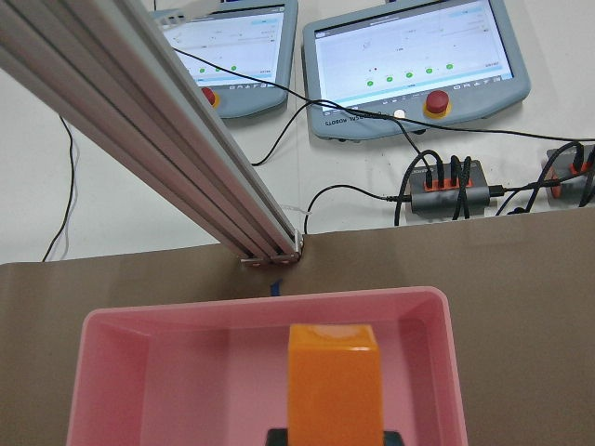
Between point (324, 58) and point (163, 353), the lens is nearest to point (163, 353).
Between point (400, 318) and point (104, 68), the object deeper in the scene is point (400, 318).
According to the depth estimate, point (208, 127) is 265 millimeters from the camera.
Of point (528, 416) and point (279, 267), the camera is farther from point (279, 267).
